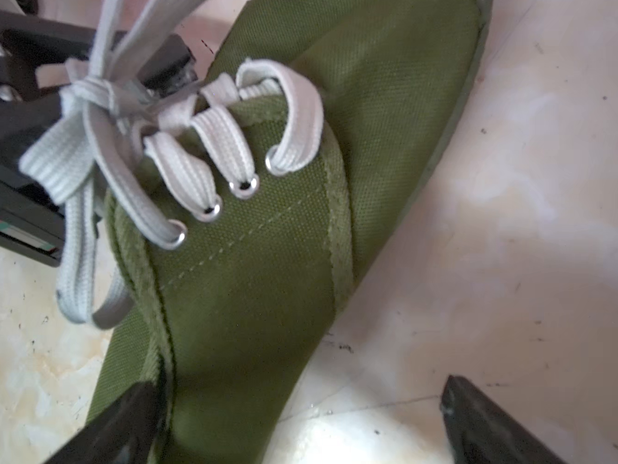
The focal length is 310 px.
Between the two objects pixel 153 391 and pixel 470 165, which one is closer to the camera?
pixel 153 391

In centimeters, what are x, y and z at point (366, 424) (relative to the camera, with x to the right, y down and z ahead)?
(2.3, 7.2, 12.6)

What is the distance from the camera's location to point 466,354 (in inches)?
4.65

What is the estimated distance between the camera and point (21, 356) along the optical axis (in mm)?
209

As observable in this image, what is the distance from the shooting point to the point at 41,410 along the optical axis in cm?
19.5

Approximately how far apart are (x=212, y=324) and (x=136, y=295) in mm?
22

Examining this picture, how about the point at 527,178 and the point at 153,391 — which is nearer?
the point at 153,391

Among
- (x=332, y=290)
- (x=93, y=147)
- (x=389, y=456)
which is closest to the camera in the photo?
(x=93, y=147)

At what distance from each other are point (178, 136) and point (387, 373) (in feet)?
0.36

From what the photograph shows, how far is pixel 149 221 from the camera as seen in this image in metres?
0.08

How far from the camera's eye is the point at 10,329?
218 mm

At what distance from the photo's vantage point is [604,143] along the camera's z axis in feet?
0.37

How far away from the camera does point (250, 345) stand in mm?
95

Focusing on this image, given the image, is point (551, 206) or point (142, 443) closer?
point (142, 443)

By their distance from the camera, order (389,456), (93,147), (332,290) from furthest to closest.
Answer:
(389,456) > (332,290) > (93,147)

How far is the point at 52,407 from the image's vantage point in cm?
19.1

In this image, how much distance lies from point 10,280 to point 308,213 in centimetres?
26.5

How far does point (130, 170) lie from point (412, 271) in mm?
106

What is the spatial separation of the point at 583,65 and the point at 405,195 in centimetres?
8.2

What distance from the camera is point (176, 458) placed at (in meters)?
0.09

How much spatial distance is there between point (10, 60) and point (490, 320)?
19.9 centimetres

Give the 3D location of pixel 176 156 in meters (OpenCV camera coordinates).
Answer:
(-0.036, -0.019, 0.082)

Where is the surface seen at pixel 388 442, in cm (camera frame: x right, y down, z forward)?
(3.1, 7.6, 12.3)
